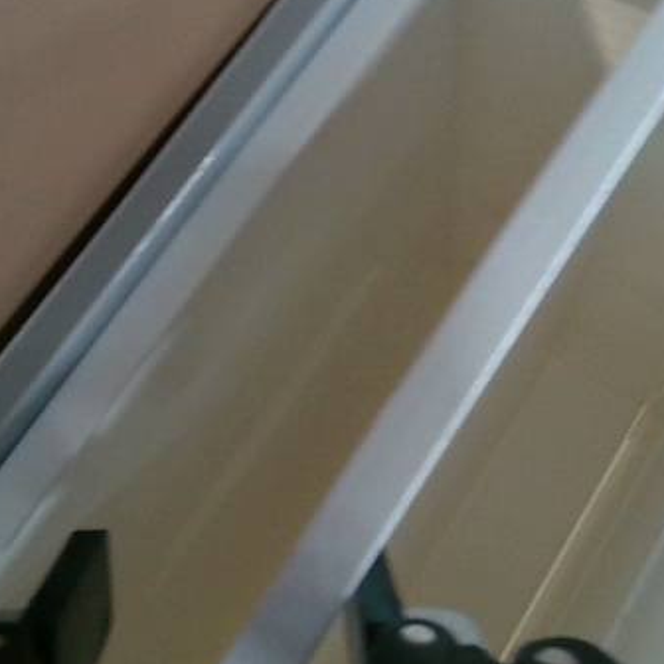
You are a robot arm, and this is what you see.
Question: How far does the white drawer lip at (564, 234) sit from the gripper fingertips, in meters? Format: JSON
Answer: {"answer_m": 0.099}

